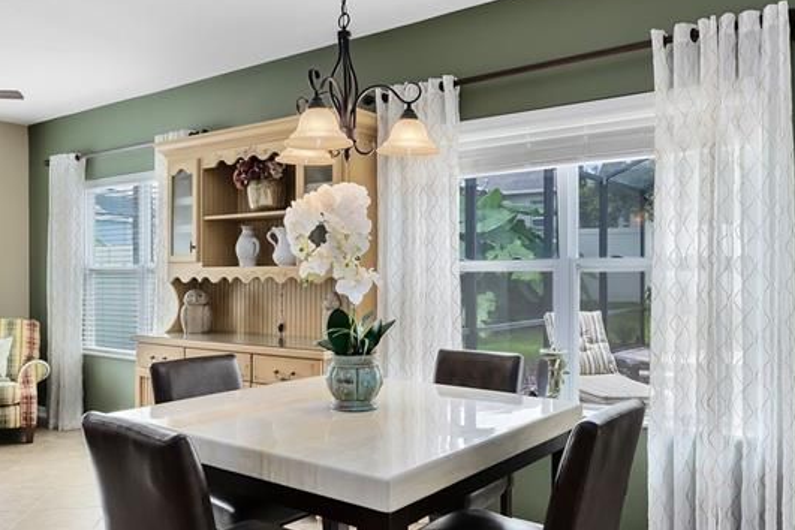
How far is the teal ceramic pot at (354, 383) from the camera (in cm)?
212.3
